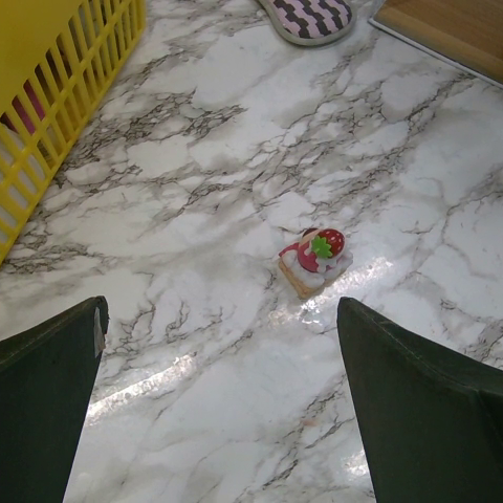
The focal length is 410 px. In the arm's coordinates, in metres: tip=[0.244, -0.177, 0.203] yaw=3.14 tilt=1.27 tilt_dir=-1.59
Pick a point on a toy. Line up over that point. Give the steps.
Toy: pixel (318, 259)
Where the gripper would land: (220, 373)
Offset right in the image ≈ 0.071 m
Offset up in the image ≈ 0.075 m
Image right, in the arm's axes = (cos(yaw), sin(yaw)) = (cos(3.14), sin(3.14)) = (-1.000, 0.002)
Image up, in the arm's axes = (-sin(yaw), cos(yaw)) = (-0.002, -1.000)
Move = offset right · image right + offset up · image up = 0.071 · (-1.000, 0.002) + 0.075 · (-0.002, -1.000) = (-0.071, -0.075) m
New position = tip + move = (0.244, -0.177) + (-0.071, -0.075) = (0.173, -0.252) m
Distance to move = √((-0.071)² + (-0.075)²) = 0.103 m
Lined up to begin with (within 0.02 m)? 0.103 ≥ 0.02, so no
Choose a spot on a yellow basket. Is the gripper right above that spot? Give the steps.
Yellow basket: pixel (6, 81)
Where the gripper would land: (220, 373)
Offset right in the image ≈ -0.138 m
Offset up in the image ≈ 0.163 m
Image right, in the arm's axes = (cos(yaw), sin(yaw)) = (cos(3.14), sin(3.14)) = (-1.000, 0.002)
Image up, in the arm's axes = (-sin(yaw), cos(yaw)) = (-0.002, -1.000)
Move = offset right · image right + offset up · image up = -0.138 · (-1.000, 0.002) + 0.163 · (-0.002, -1.000) = (0.138, -0.163) m
New position = tip + move = (0.244, -0.177) + (0.138, -0.163) = (0.382, -0.340) m
Distance to move = √(0.138² + (-0.163)²) = 0.214 m
Lined up (within 0.02 m)? 0.214 ≥ 0.02, so no
